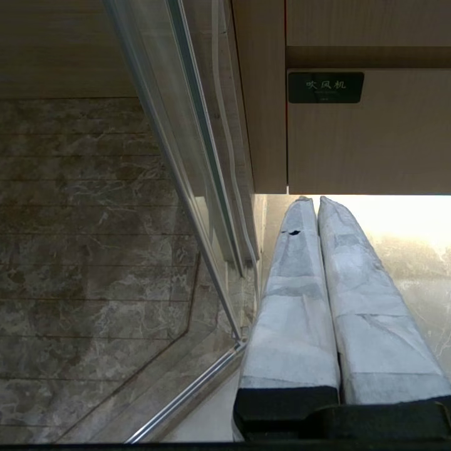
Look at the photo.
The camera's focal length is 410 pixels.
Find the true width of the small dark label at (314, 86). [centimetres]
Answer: around 3.9 centimetres
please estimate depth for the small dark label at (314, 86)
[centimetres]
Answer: around 51.3 centimetres
